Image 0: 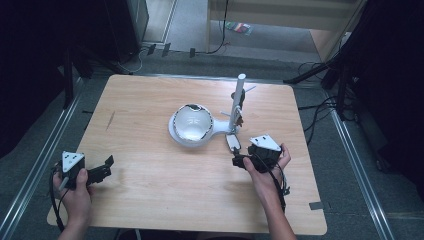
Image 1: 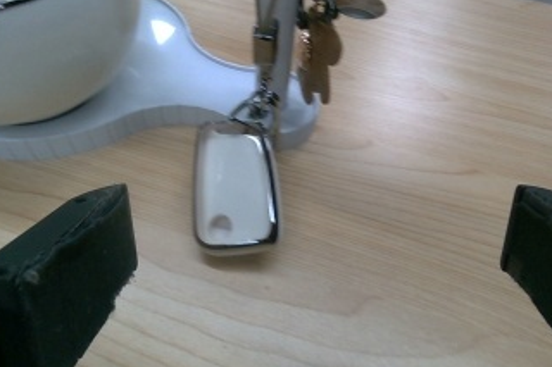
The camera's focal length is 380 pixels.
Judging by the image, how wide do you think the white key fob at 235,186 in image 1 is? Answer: 3.9 centimeters.
